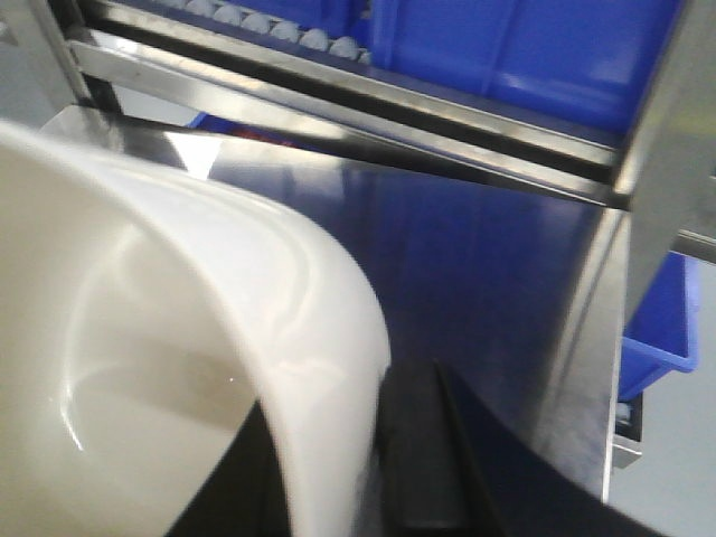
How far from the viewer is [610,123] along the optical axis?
0.497 m

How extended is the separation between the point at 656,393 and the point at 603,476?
3.128 ft

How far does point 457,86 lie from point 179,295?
1.385 feet

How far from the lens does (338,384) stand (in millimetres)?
94

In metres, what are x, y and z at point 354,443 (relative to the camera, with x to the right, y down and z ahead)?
(-0.001, 0.033, 0.093)

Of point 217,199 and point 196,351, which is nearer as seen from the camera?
point 217,199

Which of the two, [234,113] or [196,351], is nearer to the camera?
[196,351]

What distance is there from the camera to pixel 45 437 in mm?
170

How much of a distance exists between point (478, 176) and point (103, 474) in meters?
0.417

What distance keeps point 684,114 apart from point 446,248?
196mm

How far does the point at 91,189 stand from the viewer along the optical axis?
6.44 inches

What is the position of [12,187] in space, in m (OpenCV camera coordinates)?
(-0.093, -0.017, 0.149)

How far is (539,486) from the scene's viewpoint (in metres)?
0.073

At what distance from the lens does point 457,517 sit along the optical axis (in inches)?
2.98

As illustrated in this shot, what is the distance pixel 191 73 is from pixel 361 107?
0.566 ft

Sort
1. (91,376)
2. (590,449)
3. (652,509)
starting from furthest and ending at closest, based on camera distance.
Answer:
1. (652,509)
2. (590,449)
3. (91,376)

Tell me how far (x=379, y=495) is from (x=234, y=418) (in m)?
0.102

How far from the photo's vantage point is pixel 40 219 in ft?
0.524

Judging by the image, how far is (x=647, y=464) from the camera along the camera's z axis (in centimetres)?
105.9

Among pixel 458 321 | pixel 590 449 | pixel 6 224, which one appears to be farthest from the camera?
pixel 458 321

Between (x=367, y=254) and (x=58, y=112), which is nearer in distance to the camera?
(x=367, y=254)

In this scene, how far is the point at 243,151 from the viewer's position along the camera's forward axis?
55.2cm

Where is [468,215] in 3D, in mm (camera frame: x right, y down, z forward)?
(93, -29, 479)
